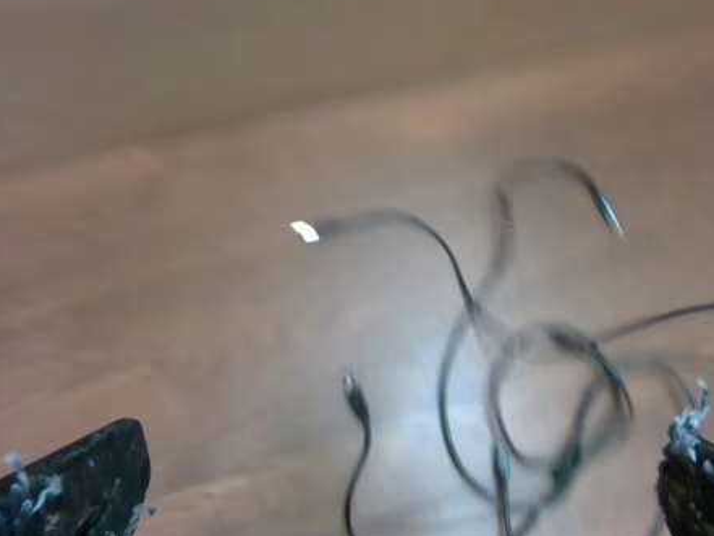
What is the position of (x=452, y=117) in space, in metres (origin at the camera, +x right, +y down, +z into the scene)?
(0.115, -0.179, 0.618)

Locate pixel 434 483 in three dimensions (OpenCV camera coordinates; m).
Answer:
(0.072, 0.198, 0.479)

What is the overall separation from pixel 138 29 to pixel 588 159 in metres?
0.48

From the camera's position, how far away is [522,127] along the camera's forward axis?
610 millimetres

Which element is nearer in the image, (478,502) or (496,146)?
(478,502)

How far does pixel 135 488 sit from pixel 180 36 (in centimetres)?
49.8

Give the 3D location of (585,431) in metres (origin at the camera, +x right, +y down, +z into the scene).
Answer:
(0.220, 0.158, 0.487)

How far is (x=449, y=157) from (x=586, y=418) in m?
0.32

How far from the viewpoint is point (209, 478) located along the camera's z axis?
1.614 ft

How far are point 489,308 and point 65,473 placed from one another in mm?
490

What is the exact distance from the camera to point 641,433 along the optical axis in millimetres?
483

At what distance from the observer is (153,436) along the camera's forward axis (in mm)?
507

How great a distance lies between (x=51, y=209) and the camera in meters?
0.60

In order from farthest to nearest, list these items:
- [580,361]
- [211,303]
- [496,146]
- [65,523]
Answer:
[496,146], [211,303], [580,361], [65,523]

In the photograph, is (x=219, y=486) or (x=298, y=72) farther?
(x=298, y=72)

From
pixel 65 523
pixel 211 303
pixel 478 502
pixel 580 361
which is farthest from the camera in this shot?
pixel 211 303

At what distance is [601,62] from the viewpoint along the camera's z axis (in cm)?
64.0

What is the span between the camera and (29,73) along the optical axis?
510 mm

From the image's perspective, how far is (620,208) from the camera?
0.57 m

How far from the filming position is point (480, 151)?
60.1 cm

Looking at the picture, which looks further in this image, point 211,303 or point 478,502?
point 211,303

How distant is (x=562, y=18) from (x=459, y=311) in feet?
1.21

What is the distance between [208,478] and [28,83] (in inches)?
15.82
